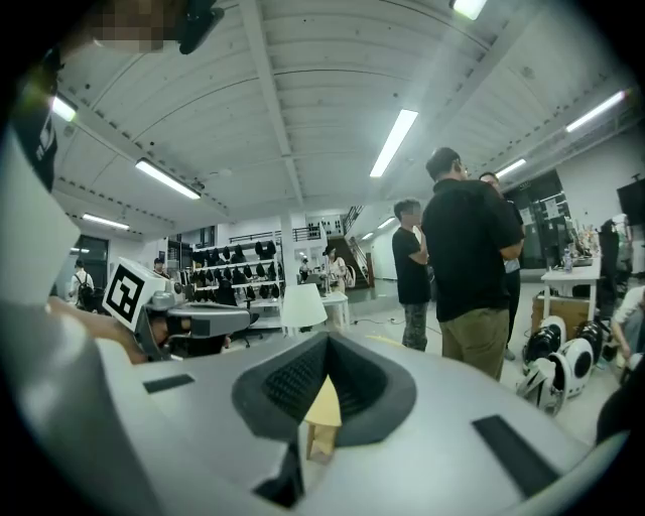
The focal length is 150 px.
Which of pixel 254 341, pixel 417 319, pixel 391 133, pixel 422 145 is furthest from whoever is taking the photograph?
pixel 254 341

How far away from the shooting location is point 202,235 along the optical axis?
3.826m

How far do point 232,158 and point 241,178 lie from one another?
0.548m

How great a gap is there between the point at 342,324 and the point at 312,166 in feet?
8.885

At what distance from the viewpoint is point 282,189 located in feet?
9.869

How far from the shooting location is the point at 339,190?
3.384 metres

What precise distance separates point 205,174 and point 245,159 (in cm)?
78.5

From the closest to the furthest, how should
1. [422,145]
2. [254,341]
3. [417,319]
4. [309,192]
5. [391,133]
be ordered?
1. [417,319]
2. [391,133]
3. [422,145]
4. [254,341]
5. [309,192]

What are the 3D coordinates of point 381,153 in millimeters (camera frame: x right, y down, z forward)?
(676, -1300, 1668)

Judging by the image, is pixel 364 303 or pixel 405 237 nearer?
pixel 405 237

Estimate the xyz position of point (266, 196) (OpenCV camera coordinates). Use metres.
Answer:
(-1.389, -1.330, 3.132)

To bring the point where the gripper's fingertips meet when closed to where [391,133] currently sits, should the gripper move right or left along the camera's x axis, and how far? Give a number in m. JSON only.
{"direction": "right", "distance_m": 0.698}

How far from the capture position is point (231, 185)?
8.130 feet

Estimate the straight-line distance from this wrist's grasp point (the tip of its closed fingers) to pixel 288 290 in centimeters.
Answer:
59.2

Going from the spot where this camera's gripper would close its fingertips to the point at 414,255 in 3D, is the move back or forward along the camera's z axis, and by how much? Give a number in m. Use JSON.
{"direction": "forward", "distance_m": 0.905}

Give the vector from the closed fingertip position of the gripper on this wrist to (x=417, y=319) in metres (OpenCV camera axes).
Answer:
(0.692, 0.446, 0.909)

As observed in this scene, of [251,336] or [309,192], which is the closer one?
[251,336]

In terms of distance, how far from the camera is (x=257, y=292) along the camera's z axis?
2.800m

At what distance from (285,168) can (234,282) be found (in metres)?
2.381

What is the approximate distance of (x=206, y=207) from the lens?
2809 millimetres

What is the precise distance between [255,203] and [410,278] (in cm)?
360.7

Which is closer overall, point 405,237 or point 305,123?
point 405,237

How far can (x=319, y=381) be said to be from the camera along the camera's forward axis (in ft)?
0.301

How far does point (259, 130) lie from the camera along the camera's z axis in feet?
4.831

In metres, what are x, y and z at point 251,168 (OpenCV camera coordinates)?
(-1.279, -1.437, 2.158)

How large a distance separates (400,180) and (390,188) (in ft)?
1.407

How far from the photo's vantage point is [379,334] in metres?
2.327
